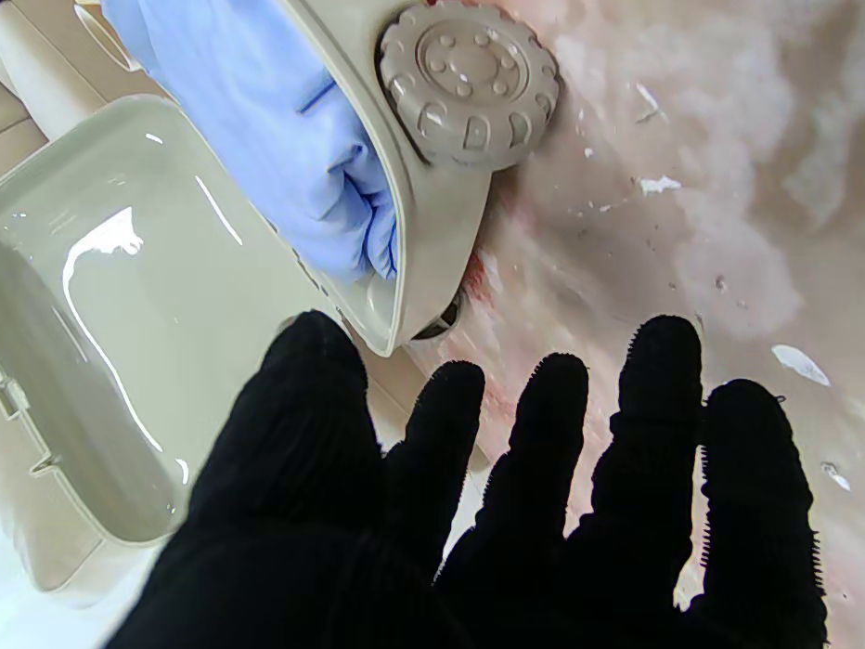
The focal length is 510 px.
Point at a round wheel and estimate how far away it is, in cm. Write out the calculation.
Location: (470, 84)
Edges: (378, 73), (559, 97)
Size in the image = sqrt((559 - 378)^2 + (97 - 73)^2) = 183 px
Real size ≈ 5.7 cm
Depth = focal length * real size / size in the image = 510 * 5.7 / 183 = 15.9 cm
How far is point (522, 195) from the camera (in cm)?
21.7
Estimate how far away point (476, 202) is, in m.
0.194
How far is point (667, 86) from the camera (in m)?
0.140
